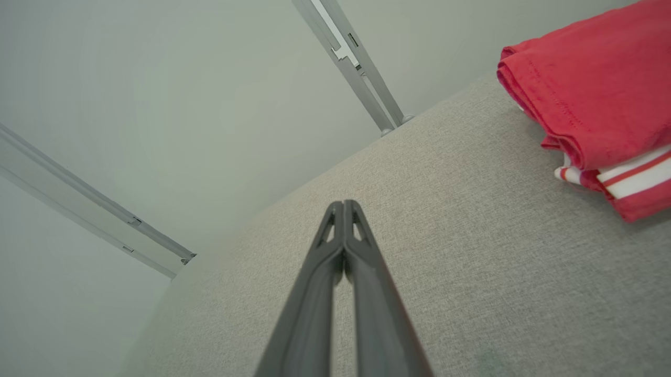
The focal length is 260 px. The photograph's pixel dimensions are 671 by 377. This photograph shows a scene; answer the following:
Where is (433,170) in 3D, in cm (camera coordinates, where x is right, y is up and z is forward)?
(10.9, 1.8, 29.2)

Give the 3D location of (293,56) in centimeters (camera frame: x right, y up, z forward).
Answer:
(-10.8, 33.1, 65.7)

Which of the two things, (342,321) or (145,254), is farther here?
(145,254)

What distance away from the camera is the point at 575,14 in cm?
54.1

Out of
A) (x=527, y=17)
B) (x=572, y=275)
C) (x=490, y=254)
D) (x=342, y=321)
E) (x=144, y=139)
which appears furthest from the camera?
(x=144, y=139)

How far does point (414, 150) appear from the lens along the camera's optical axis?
1.134ft

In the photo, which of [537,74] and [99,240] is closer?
[537,74]

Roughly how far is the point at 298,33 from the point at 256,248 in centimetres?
51.6

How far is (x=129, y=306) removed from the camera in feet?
2.823

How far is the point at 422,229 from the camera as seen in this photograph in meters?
0.244

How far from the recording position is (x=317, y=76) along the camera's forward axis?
2.244 feet

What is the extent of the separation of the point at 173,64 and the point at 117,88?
0.646ft

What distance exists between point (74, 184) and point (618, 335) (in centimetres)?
134.1

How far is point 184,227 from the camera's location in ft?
3.422

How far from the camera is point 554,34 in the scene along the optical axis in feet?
0.704

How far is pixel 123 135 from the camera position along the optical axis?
2.613 ft

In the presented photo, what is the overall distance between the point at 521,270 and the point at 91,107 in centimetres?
106.4

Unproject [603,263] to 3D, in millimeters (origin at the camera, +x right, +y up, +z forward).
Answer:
(160, -46, 149)

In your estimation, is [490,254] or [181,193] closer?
[490,254]

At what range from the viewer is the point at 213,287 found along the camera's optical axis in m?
0.433

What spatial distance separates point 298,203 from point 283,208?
1.81 inches

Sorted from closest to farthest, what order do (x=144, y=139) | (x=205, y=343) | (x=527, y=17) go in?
(x=205, y=343), (x=527, y=17), (x=144, y=139)

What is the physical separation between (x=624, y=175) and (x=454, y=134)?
0.183 metres
